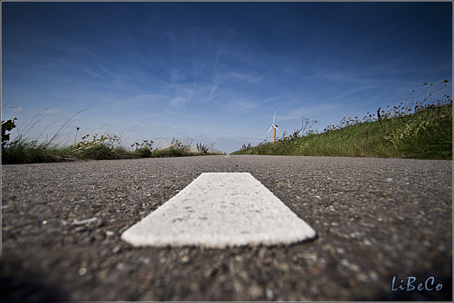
**Question:** What's the z-distance of the painted white line located at (220, 215) from the camera? Tell me briefly.
**Answer:** I'd estimate 13.1 cm.

**Question:** Estimate the camera's range to the surface at (211, 242). Tell me briefly.
**Answer:** I'd estimate 10.4 cm.

**Question:** how far apart the surface at (299, 241) and the painted white line located at (220, 215)
Tell me briefly.
**Answer:** Approximately 4.5 cm.

